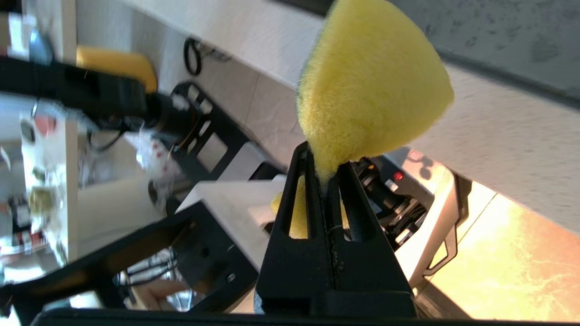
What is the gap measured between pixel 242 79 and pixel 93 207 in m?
1.187

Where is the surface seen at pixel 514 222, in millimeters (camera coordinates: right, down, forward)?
(805, 210, 1049)

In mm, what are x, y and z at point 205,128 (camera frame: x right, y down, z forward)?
(-169, -71, 579)

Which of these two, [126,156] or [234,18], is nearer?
[234,18]

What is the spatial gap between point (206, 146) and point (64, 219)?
3.796ft

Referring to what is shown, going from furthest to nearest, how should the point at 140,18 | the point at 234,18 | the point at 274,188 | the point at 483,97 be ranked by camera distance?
the point at 140,18 → the point at 234,18 → the point at 274,188 → the point at 483,97

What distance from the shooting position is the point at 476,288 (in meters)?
1.145

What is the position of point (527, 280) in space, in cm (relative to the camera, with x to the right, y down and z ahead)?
(85.2, 41.9, 104.7)

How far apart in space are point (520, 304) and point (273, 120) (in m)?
1.328

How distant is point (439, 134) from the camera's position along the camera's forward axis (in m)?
0.330

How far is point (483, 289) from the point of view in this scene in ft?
3.709

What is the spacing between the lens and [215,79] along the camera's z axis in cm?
182.9

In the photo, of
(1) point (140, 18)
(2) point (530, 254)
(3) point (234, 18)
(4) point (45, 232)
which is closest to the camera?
(3) point (234, 18)

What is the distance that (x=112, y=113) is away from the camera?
1.481 ft

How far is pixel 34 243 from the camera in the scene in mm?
1415

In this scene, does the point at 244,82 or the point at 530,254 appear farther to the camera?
the point at 244,82

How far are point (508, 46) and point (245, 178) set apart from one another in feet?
1.508

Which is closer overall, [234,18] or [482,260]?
[234,18]

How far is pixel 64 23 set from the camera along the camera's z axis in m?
0.944

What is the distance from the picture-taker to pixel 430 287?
1246 millimetres

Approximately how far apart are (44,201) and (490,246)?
1.908 m

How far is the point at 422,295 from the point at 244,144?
1.156 meters

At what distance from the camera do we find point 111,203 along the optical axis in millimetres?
1848
